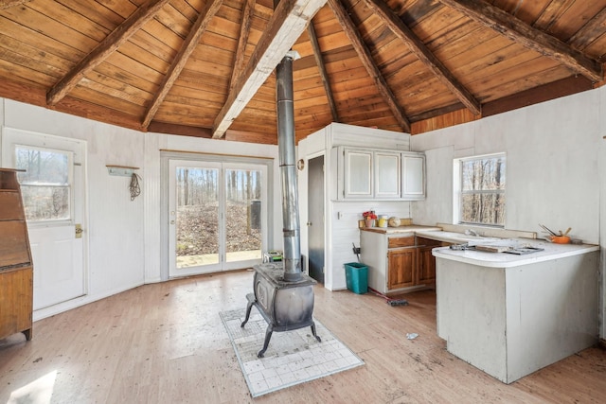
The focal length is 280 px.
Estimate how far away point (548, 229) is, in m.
3.119
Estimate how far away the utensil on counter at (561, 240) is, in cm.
292.0
